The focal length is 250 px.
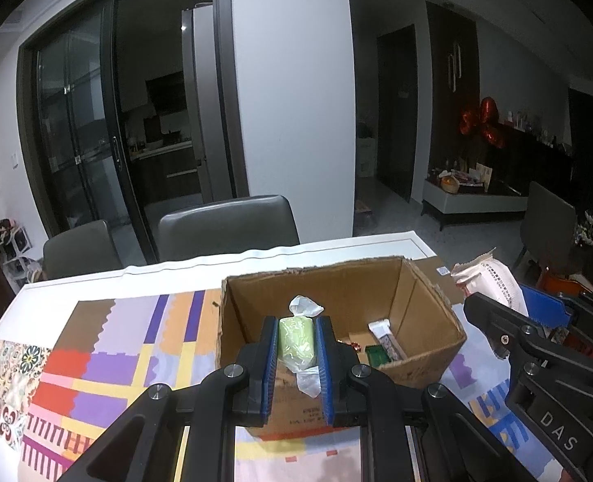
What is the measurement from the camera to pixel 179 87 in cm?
260.5

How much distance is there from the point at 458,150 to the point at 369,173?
1498mm

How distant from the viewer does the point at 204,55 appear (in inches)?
40.85

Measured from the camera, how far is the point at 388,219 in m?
2.352

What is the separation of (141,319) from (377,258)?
460mm

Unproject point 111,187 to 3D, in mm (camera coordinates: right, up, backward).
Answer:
(-1197, 376, -1286)

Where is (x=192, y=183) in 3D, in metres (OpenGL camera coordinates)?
(-1.383, 0.786, -3.099)

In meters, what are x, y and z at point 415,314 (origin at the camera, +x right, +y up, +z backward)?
(0.153, -0.093, -0.289)

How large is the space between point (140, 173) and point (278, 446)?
141.10 inches

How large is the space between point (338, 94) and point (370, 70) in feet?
7.982

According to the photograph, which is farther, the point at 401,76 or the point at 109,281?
the point at 401,76

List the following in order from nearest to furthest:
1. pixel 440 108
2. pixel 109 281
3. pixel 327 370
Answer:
pixel 327 370
pixel 109 281
pixel 440 108

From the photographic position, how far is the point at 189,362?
0.345m

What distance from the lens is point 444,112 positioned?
1881 millimetres

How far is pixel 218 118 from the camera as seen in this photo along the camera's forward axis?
1198 mm

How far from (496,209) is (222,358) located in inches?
115.71

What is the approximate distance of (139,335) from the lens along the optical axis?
0.390 m

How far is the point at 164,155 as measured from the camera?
9.394 feet

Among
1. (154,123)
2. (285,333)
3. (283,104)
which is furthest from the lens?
(154,123)

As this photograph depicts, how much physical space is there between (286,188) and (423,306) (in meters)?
1.163

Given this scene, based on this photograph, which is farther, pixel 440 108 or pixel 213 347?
pixel 440 108

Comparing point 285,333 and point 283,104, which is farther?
point 283,104

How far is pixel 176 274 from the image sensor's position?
0.559 m
